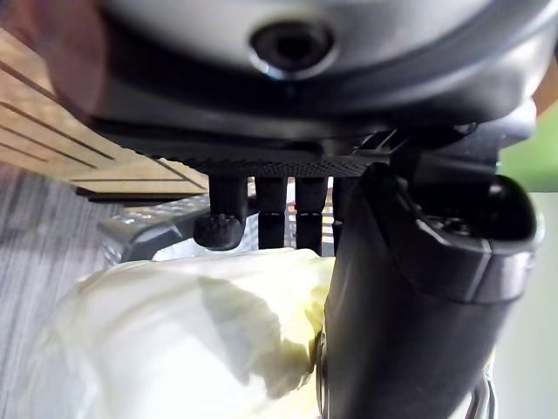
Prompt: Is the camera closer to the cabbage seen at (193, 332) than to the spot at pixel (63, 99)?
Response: No

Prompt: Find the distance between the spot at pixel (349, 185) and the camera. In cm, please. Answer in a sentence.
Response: Measured from the camera, the spot at pixel (349, 185) is 12.1 cm away.

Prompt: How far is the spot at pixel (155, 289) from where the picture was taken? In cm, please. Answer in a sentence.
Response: Measured from the camera, the spot at pixel (155, 289) is 9.0 cm away.

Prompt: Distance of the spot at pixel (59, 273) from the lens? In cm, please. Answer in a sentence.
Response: The spot at pixel (59, 273) lies at roughly 74.9 cm from the camera.

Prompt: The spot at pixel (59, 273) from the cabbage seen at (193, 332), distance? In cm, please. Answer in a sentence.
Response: The direct distance between the spot at pixel (59, 273) and the cabbage seen at (193, 332) works out to 92.8 cm.

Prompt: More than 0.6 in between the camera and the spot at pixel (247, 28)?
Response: Yes

